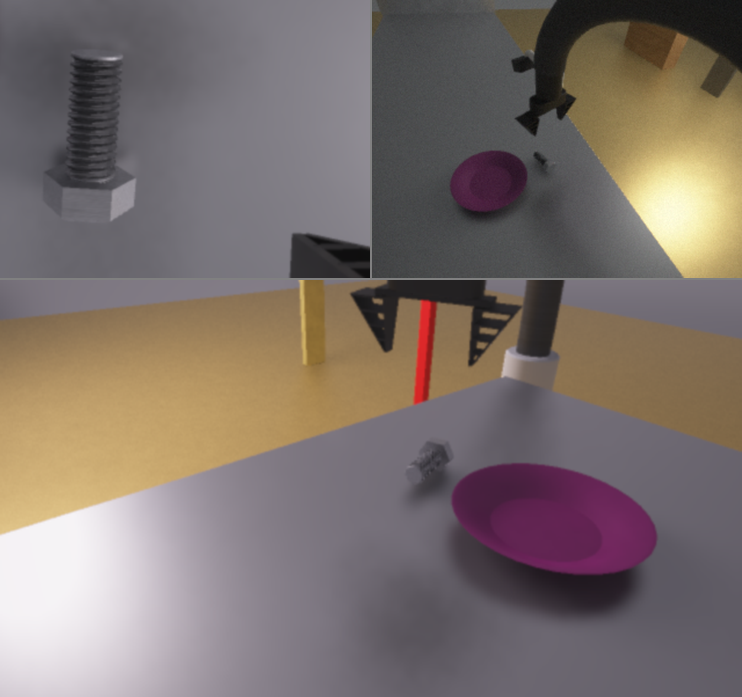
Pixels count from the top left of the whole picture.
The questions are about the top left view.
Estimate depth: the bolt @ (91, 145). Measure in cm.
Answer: 21.5
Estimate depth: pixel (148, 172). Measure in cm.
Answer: 24.7
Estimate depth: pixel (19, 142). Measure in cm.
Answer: 23.8
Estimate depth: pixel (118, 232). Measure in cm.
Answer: 25.3
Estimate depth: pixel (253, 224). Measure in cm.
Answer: 25.8
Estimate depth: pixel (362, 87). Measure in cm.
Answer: 24.6
